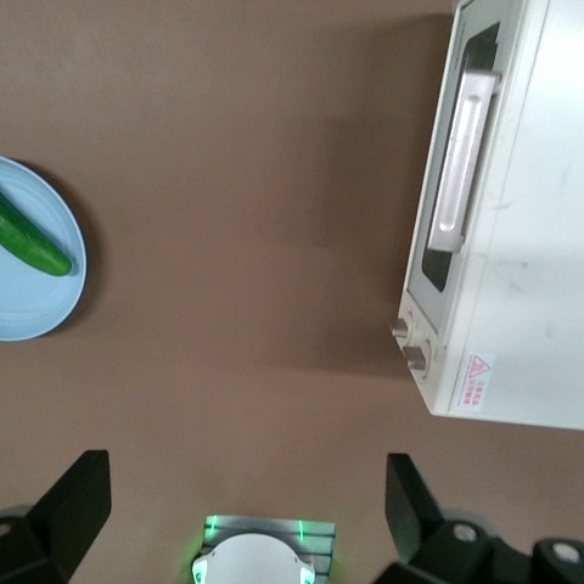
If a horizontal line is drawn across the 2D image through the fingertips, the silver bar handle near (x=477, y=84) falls above it.
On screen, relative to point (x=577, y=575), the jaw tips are higher.
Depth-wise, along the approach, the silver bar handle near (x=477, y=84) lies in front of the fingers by 8.0 inches.
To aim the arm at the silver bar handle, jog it 5.7 inches to the right and 7.0 inches up.
